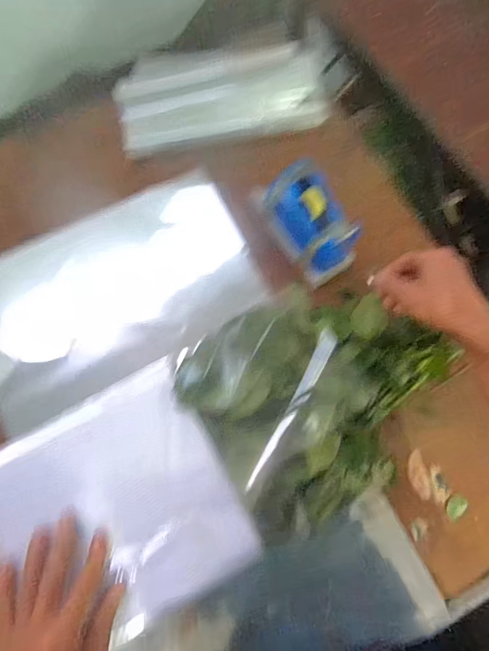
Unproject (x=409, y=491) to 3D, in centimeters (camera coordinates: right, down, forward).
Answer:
(22.6, 22.8, 51.7)

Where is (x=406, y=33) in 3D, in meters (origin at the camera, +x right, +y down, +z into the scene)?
(0.288, -0.519, 0.678)

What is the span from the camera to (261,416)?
407 millimetres

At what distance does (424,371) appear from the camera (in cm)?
46.5

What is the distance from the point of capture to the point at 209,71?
0.651 meters

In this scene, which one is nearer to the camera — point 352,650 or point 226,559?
point 226,559

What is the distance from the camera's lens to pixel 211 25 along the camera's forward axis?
0.776 meters

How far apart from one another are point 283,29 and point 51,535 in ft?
2.989

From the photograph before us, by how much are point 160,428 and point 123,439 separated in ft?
0.122

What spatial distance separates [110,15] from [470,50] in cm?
65.6

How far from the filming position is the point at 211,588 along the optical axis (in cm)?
35.1

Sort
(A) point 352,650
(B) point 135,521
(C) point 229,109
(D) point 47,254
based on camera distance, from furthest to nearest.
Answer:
(C) point 229,109 > (D) point 47,254 > (A) point 352,650 > (B) point 135,521

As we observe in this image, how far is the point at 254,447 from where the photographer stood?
396mm

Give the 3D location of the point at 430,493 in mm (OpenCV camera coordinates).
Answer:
(252, 229, 514)

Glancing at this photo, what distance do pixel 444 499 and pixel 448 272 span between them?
0.325 metres

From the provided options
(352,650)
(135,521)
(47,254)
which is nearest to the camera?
(135,521)

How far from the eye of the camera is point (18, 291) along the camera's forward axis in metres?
0.553

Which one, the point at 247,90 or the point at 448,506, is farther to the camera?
the point at 247,90

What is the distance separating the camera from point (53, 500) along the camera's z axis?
13.45 inches

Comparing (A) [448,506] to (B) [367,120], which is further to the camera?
(B) [367,120]

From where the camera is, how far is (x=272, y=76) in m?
0.663

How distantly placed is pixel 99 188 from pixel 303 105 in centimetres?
46.1

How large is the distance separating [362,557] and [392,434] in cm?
17.1
